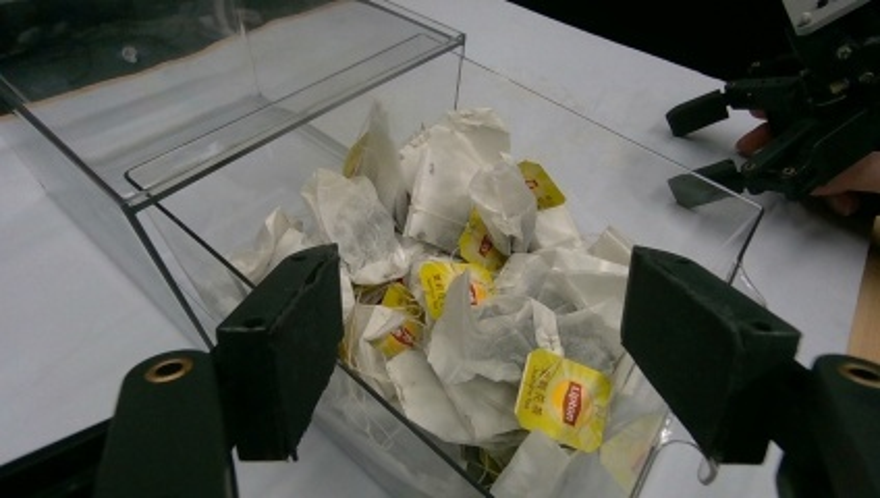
<question>Let's figure out how wide the tea bag at (355,223) is. No need to be exact.</question>
<answer>3 cm</answer>
<question>Estimate depth: the box at (175,131).
(A) 32 cm (B) 51 cm</question>
<answer>(A) 32 cm</answer>
